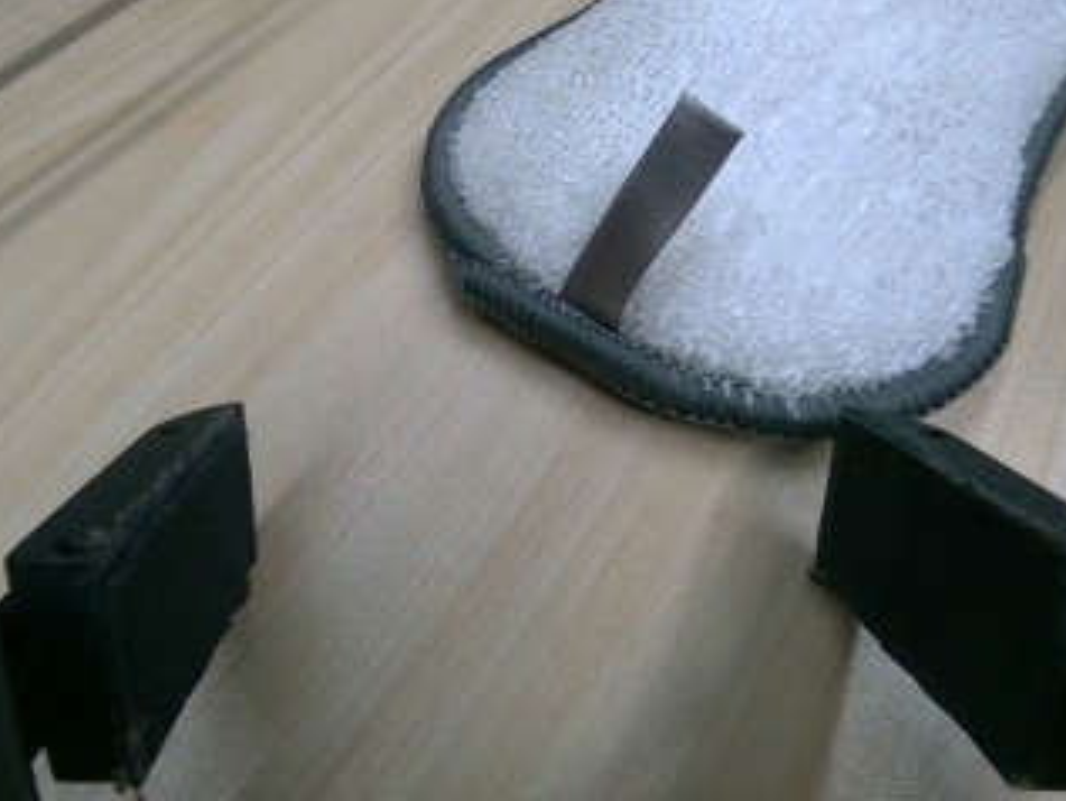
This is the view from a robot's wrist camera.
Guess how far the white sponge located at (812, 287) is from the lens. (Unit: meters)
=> That's 0.109 meters.
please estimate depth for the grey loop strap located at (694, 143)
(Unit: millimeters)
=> The depth is 96 millimeters.
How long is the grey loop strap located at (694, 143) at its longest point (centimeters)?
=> 3.3 centimeters end to end.
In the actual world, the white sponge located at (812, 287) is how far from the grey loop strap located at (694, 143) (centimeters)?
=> It comes to 3.0 centimeters.
